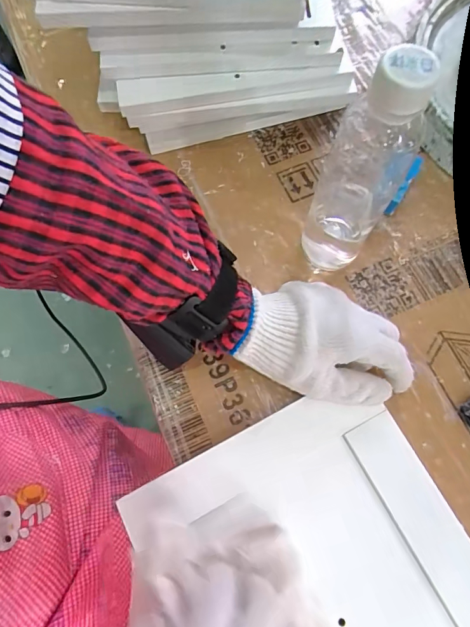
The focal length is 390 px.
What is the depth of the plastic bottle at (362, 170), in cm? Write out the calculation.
Edges: (418, 45), (324, 270)
Real span: about 17.5 cm
Span in the image = sqrt((418 - 324)^2 + (270 - 45)^2) = 244 px
Distance from the camera = focal length * real span / span in the image = 390 * 17.5 / 244 = 28.0 cm
